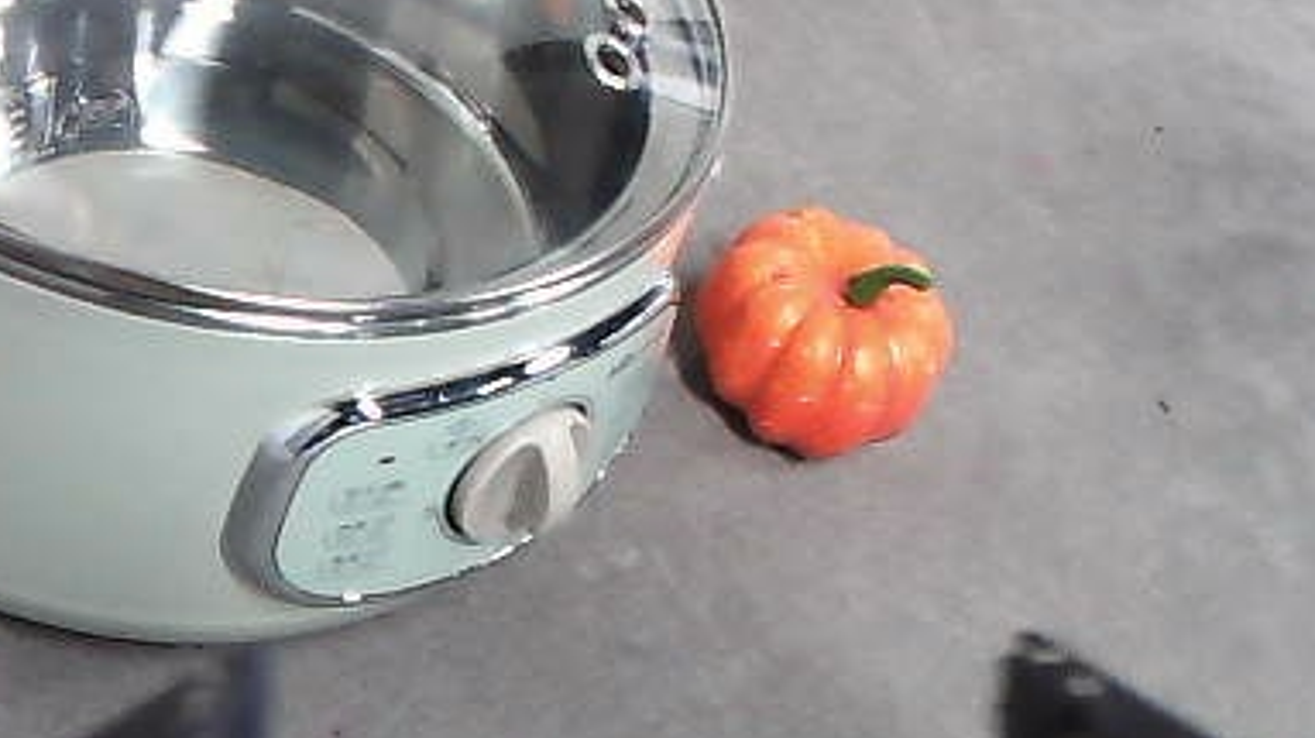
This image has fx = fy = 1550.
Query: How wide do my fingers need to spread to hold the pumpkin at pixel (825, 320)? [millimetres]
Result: 81 millimetres
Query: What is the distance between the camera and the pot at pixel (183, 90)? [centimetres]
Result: 47.3 centimetres
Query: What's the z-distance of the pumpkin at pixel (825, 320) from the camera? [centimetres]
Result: 48.7 centimetres
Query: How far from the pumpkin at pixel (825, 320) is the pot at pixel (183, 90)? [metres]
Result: 0.209 metres
